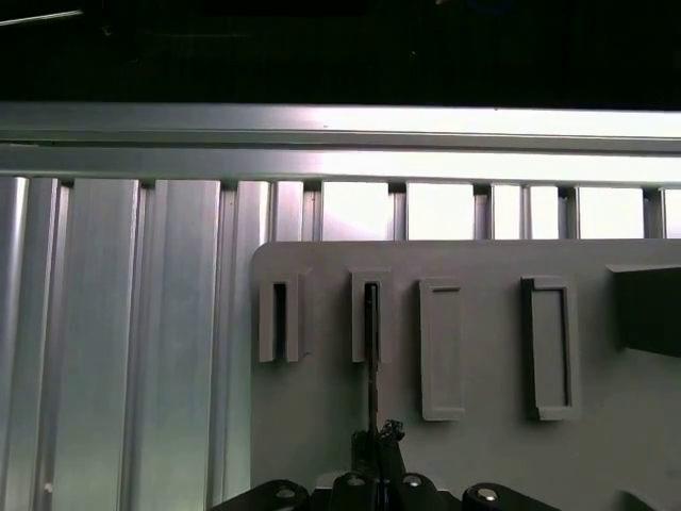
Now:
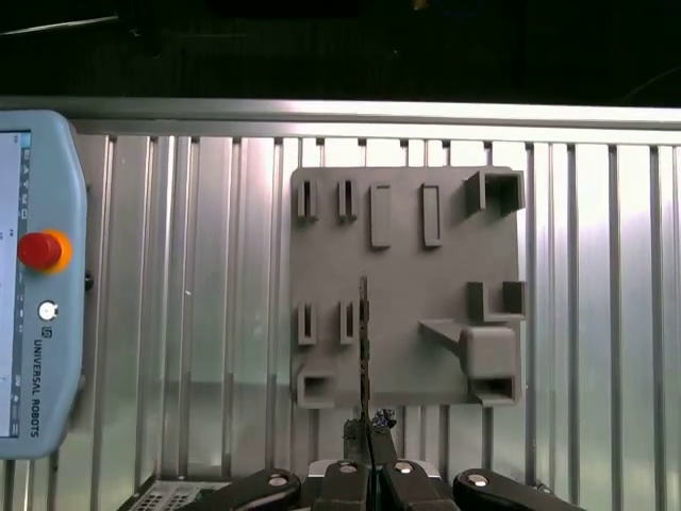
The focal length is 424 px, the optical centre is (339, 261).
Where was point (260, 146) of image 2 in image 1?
[191, 195]
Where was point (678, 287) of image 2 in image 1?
out of view
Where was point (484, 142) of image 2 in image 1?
[644, 188]
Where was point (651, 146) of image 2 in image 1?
out of view
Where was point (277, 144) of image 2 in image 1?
[226, 191]
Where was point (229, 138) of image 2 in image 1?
[132, 181]
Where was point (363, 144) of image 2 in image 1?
[398, 191]
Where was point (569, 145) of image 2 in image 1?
out of view
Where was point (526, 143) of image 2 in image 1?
out of view
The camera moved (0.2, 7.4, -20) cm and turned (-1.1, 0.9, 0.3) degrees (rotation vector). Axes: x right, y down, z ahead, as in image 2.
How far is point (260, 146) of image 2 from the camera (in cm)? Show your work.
Match in image 1: (191, 195)
Lens distortion: small
Corrected for the turn = (191, 195) rotated by (1.1, -0.9, -0.3) degrees = (183, 187)
Disparity in x = 183 - 260 = -77 px
Pixels from centre = 183 - 339 = -156 px
Depth = (focal length * move right - pixels from centre * move ahead) / disparity = (424 * 0.2 - (-156) * (-20)) / (-77) = (84.8 - 3120) / (-77) = -3035.2 / (-77) = 39.4 cm
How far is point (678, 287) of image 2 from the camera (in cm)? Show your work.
Match in image 1: out of view, so can't triangulate
Depth ~ 38.9 cm
